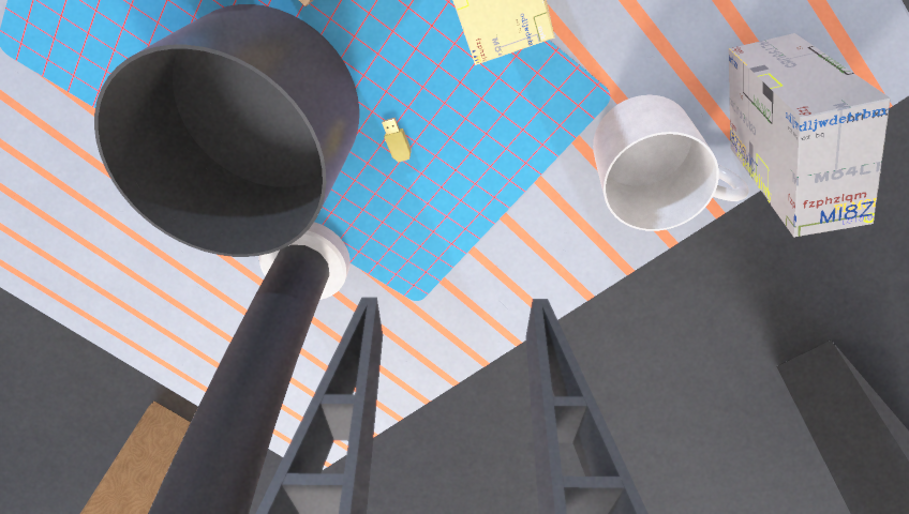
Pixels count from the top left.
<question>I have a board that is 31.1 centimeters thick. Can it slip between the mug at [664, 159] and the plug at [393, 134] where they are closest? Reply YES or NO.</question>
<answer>NO</answer>
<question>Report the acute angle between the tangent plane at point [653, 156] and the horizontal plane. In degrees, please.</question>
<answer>0 deg</answer>
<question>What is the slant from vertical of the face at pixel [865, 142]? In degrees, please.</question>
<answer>90 deg</answer>
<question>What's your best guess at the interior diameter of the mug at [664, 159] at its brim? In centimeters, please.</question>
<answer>8.2 centimeters</answer>
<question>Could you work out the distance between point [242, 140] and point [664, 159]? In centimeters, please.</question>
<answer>37.8 centimeters</answer>
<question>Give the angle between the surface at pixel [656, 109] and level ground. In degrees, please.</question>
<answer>89 deg</answer>
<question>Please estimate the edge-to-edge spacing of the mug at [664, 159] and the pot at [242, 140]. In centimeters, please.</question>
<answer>20.6 centimeters</answer>
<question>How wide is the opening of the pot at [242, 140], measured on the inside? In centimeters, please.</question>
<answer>16.1 centimeters</answer>
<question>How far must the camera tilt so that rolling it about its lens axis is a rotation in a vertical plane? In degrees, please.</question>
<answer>55 deg</answer>
